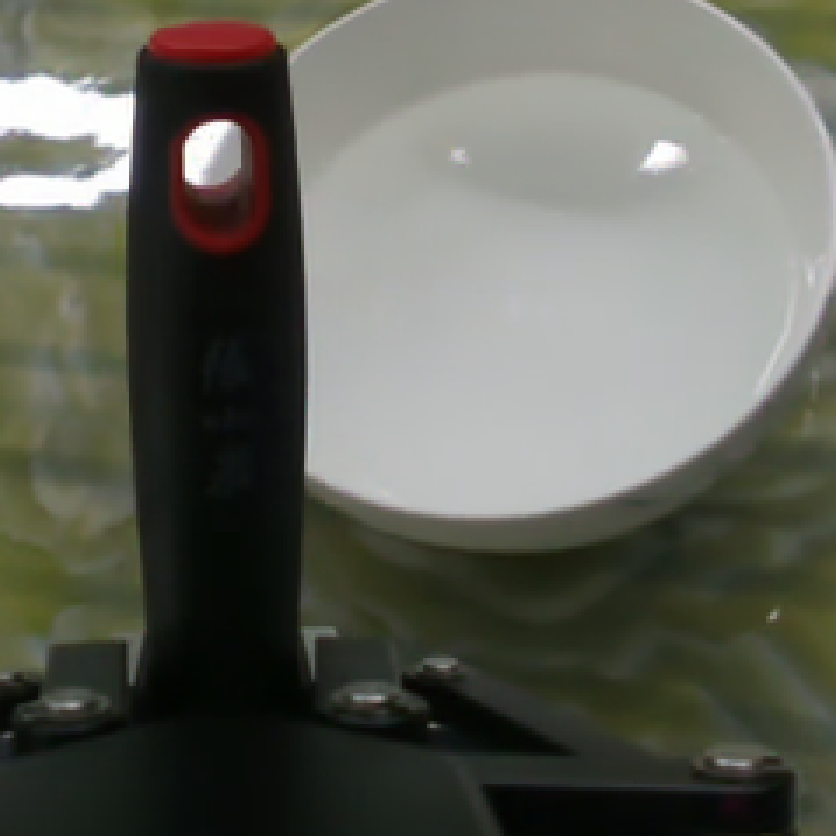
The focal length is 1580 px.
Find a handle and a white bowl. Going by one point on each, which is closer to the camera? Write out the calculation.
Handle: at (215, 236), depth ≈ 16.6 cm
White bowl: at (571, 187), depth ≈ 50.8 cm
Compare the depths: 16.6 < 50.8
Answer: handle
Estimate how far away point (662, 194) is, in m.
0.493
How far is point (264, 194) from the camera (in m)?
0.167
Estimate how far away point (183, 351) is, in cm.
17.0
